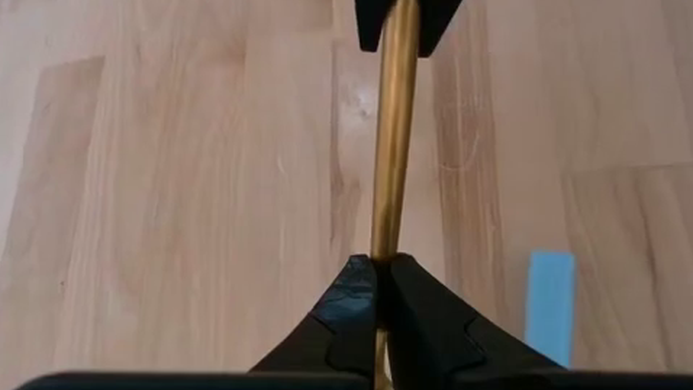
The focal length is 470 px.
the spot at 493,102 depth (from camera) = 7.9 in
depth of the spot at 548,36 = 8.0 in
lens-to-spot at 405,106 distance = 3.8 in
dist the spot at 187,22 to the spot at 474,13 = 6.1 in
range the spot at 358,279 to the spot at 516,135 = 5.1 in
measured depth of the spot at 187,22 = 10.3 in
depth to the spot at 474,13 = 8.5 in
